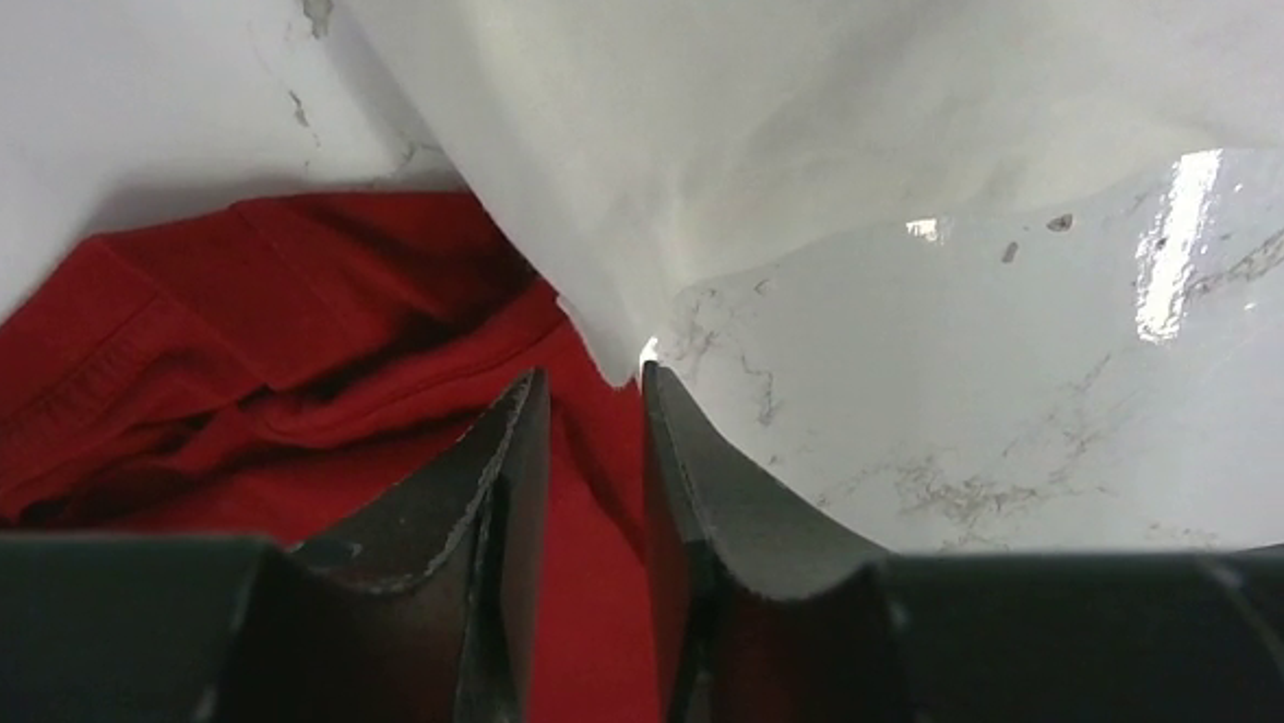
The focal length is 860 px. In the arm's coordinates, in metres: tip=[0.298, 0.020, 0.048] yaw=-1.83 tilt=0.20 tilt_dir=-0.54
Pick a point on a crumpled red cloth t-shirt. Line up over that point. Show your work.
Crumpled red cloth t-shirt: pixel (258, 337)
Spot straight below the gripper: (586, 313)
Gap right in the image ≈ -0.062 m
Gap up in the image ≈ -0.002 m
Image right, in the arm's axes = (cos(yaw), sin(yaw)) = (cos(-1.83), sin(-1.83)) = (-0.256, -0.967)
Image up, in the arm's axes = (-sin(yaw), cos(yaw)) = (0.967, -0.256)
Move = gap right × image right + gap up × image up = -0.062 × (-0.256, -0.967) + (-0.002) × (0.967, -0.256) = (0.014, 0.060) m
Goal = tip + move = (0.298, 0.020) + (0.014, 0.060) = (0.312, 0.080) m
Distance to move = √(0.014² + 0.060²) = 0.062 m
Lined up before moving (within 0.02 m)? 0.062 ≥ 0.02, so no
